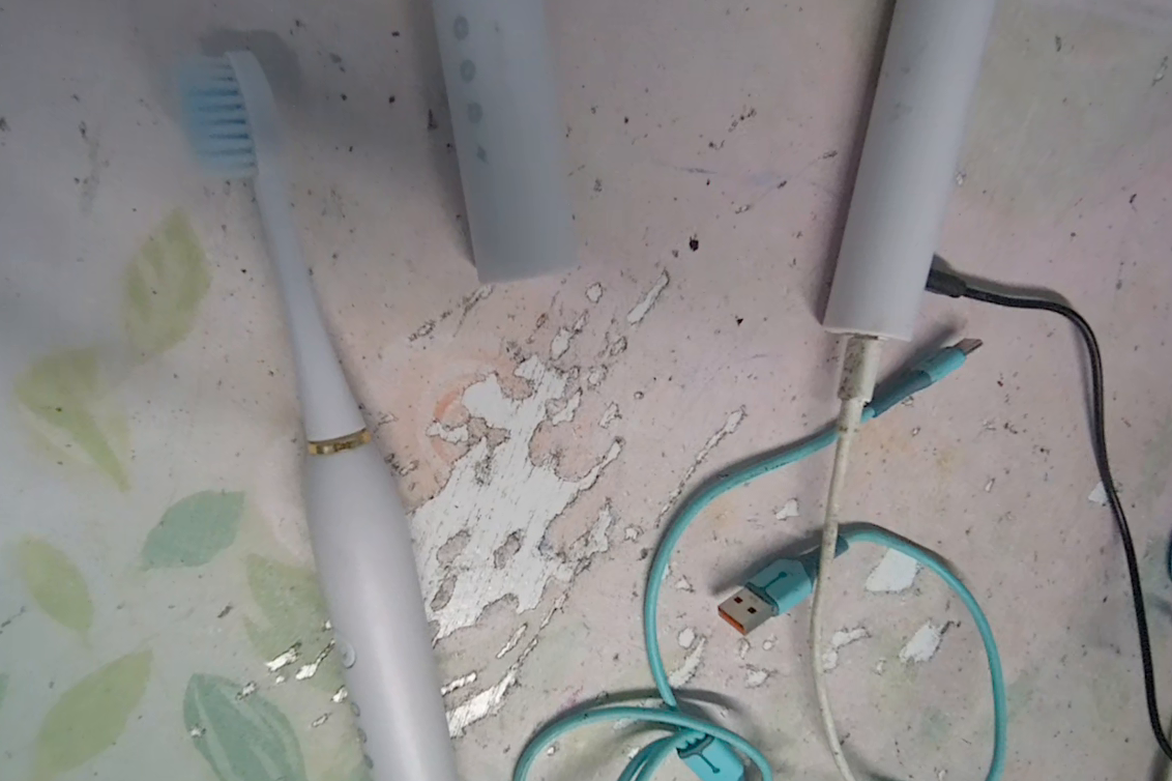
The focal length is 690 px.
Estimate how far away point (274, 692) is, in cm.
18.9
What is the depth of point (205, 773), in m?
0.188
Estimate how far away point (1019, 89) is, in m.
0.211
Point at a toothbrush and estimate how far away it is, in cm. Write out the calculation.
Location: (362, 549)
Endpoints: (305, 503), (392, 480)
Size in pixels = √((392 − 305)² + (503 − 480)²) = 90 px
Actual size ≈ 2.1 cm
Distance = focal length × actual size / size in pixels = 690 × 2.1 / 90 = 16.1 cm
